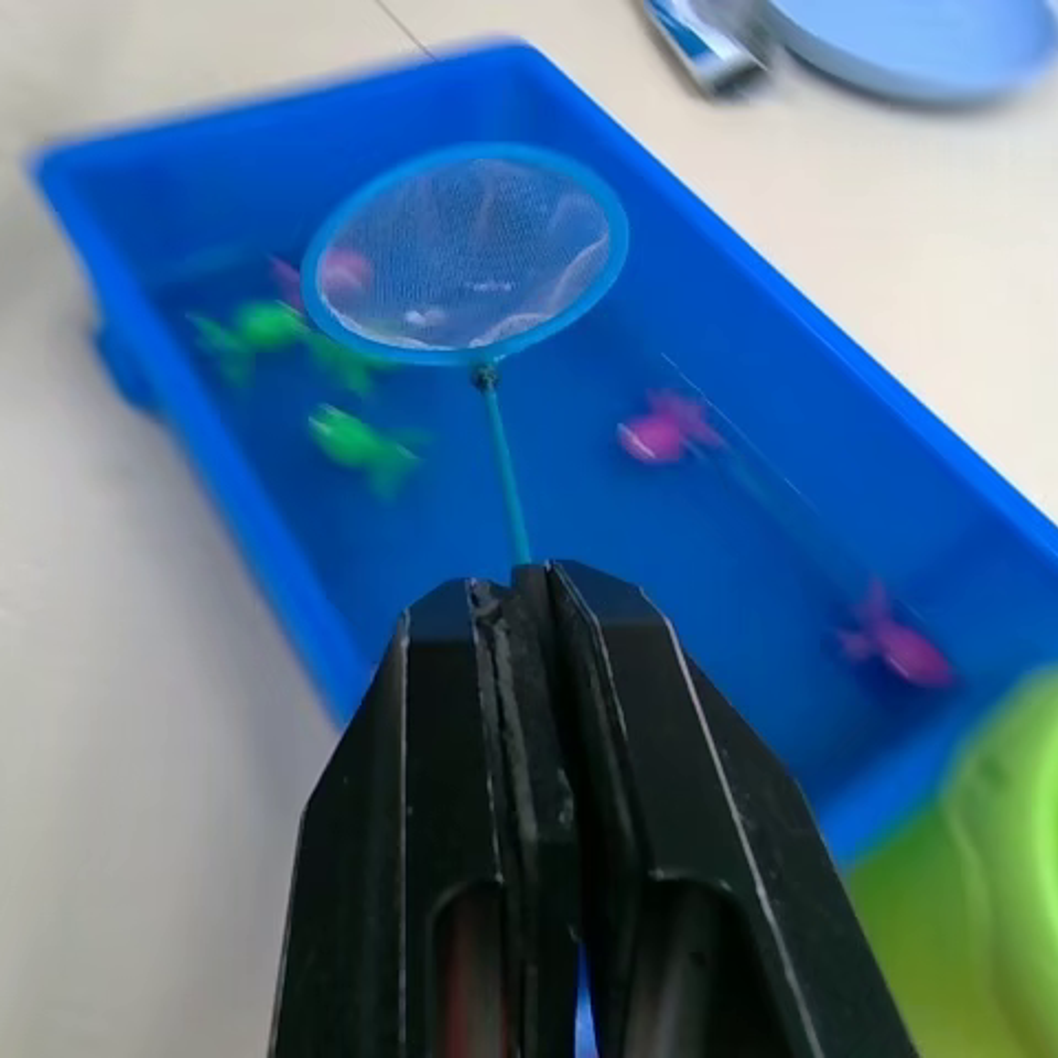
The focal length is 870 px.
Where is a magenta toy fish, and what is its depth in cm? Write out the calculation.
Position in the image: (904, 651)
Opposite edges: (855, 611), (923, 686)
Apparent span = sqrt((923 - 855)**2 + (686 - 611)**2) = 101 px
Real span ~ 3.2 cm
Distance = focal length * real span / apparent span = 870 * 3.2 / 101 = 27.6 cm
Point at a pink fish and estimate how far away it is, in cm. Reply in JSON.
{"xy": [675, 424], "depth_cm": 31.7}
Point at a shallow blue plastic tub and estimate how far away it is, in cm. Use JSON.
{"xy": [988, 563], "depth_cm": 25.7}
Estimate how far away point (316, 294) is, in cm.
19.0
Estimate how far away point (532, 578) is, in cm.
8.6
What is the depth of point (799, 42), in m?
0.50
